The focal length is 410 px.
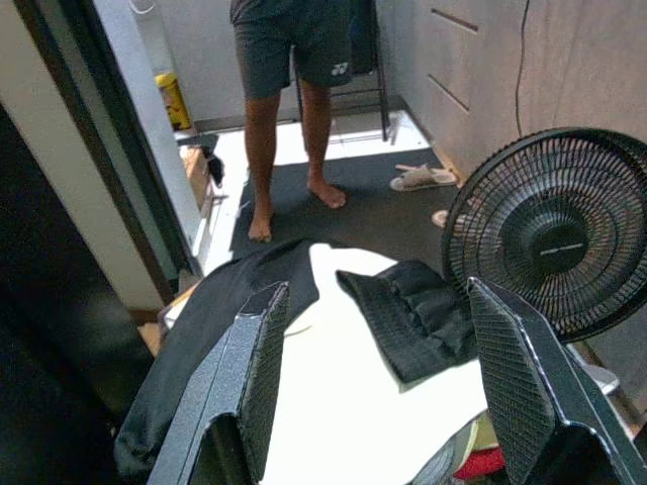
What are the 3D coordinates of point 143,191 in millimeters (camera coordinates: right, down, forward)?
(-475, -139, 1070)

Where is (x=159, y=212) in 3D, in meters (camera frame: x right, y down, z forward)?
(-0.451, -0.088, 1.118)

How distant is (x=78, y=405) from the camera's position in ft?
1.10

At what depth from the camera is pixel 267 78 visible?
1.25 m

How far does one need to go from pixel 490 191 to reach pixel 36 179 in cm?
53.1

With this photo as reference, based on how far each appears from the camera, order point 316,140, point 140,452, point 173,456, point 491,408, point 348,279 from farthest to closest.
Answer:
point 316,140 → point 348,279 → point 140,452 → point 491,408 → point 173,456

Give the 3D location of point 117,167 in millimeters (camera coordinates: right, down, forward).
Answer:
(-492, -185, 974)

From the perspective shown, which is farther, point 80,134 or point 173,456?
point 80,134

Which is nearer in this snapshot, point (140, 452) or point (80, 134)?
point (140, 452)

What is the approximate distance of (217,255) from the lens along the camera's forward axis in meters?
1.39

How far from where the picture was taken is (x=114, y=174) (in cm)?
90.7

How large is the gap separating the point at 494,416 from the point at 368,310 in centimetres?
28.6

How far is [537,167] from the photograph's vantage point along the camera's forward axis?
0.58 m

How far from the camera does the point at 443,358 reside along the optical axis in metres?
0.34

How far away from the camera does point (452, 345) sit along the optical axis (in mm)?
341

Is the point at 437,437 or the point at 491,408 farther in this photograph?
the point at 437,437

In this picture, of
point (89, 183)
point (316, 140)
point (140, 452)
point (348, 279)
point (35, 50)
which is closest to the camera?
point (140, 452)

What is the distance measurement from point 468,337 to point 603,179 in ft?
1.32

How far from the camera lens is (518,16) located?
101.7 cm

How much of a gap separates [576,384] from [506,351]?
17 millimetres

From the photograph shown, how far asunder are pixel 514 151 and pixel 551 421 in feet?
1.87

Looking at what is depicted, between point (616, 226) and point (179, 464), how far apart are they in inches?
28.06

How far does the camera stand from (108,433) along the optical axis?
0.37 metres
